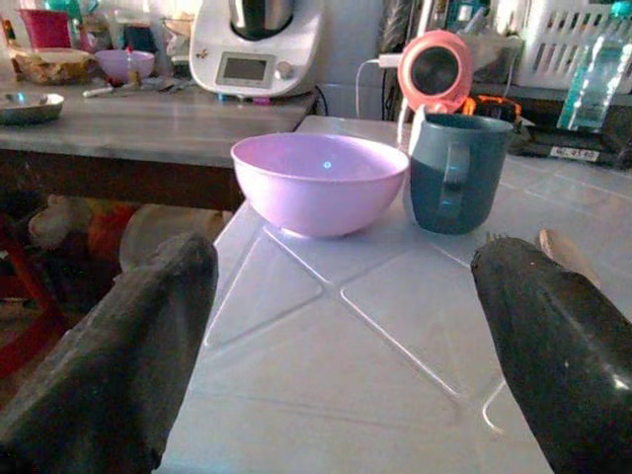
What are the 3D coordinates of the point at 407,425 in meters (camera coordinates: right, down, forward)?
(0.039, 0.082, 0.170)

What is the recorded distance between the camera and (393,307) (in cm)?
24.4

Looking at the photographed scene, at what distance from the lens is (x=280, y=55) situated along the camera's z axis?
33.75 inches

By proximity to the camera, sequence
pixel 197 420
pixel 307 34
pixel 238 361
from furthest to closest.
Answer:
pixel 307 34
pixel 238 361
pixel 197 420

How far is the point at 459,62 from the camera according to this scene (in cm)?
71.1

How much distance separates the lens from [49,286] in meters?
1.222

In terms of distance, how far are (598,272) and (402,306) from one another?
175mm

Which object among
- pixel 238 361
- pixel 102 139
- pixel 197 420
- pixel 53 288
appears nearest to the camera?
pixel 197 420

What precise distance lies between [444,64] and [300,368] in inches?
26.92

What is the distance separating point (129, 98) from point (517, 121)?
29.72 inches

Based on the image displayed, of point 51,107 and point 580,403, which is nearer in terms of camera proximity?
point 580,403

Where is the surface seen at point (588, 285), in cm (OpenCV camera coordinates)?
(4.9, 1.0, 7.1)

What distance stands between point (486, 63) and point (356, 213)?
0.636m

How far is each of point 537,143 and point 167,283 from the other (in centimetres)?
66.4

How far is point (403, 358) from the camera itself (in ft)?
0.674

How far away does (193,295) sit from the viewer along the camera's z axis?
0.082m

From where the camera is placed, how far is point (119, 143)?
0.545 m

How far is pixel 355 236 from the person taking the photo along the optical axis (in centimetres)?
32.4

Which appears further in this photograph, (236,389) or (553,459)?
(236,389)

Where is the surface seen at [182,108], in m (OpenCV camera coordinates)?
(-0.259, -0.239, 0.771)

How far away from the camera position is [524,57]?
73.6 cm

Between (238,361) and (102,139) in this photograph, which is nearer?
(238,361)

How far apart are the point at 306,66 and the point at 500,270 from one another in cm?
83.9
